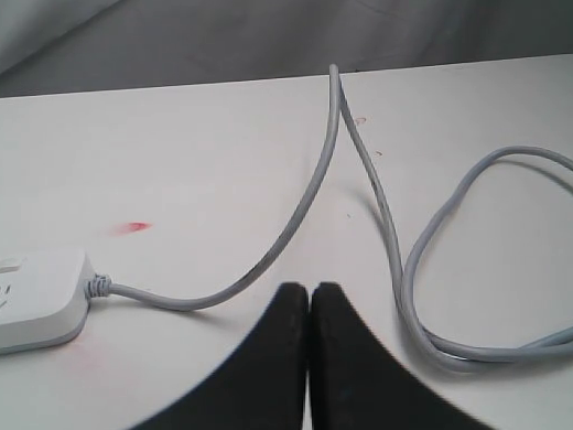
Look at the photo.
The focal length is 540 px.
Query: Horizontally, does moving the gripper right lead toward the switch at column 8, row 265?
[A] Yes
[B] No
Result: [B] No
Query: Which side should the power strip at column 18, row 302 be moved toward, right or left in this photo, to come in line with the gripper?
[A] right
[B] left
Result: [A] right
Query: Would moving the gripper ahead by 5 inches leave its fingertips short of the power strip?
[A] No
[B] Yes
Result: [B] Yes
